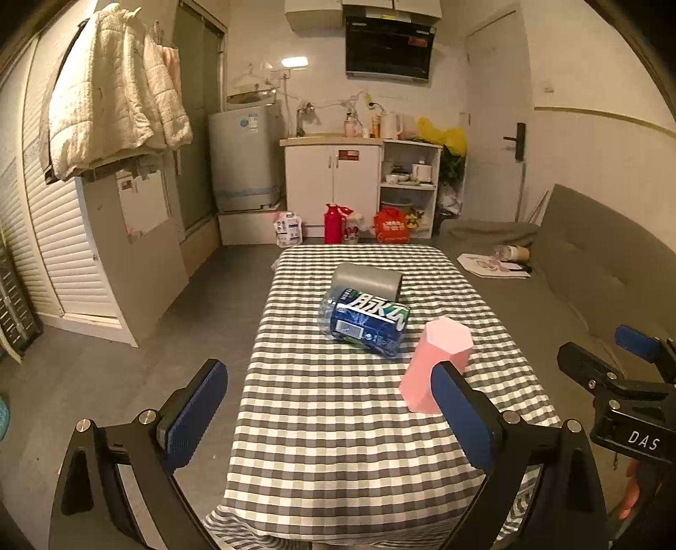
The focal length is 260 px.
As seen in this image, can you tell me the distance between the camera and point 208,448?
2.107 feet

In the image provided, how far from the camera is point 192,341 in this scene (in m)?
1.050

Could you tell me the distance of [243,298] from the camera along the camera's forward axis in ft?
4.428

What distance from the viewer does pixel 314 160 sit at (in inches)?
68.54

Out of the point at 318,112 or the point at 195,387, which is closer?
the point at 195,387

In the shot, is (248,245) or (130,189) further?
(248,245)

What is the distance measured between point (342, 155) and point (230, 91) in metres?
1.280

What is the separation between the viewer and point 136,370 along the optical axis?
0.864 metres

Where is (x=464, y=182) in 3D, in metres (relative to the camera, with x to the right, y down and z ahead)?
(1.204, -0.937, 1.931)

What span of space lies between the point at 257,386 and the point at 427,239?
81.74 inches

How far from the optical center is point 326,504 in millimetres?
171

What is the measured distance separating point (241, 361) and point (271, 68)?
7.597 ft

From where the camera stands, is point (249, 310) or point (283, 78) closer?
point (249, 310)

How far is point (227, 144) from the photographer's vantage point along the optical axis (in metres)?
1.564

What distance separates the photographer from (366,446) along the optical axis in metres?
0.224

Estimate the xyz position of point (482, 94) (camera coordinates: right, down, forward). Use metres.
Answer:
(1.203, -1.515, 1.327)

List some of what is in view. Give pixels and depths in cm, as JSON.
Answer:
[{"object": "pink cup", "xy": [424, 372], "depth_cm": 23.3}]

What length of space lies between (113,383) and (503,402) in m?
1.287
